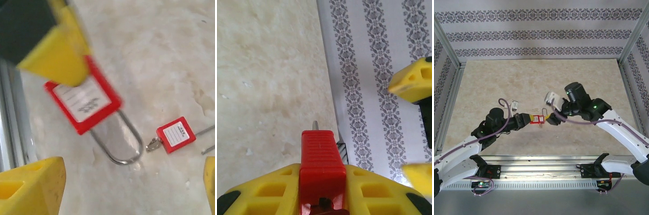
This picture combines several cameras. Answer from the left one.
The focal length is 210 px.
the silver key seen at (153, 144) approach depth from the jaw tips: 18.3 centimeters
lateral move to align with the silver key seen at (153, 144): 3.0 centimeters right
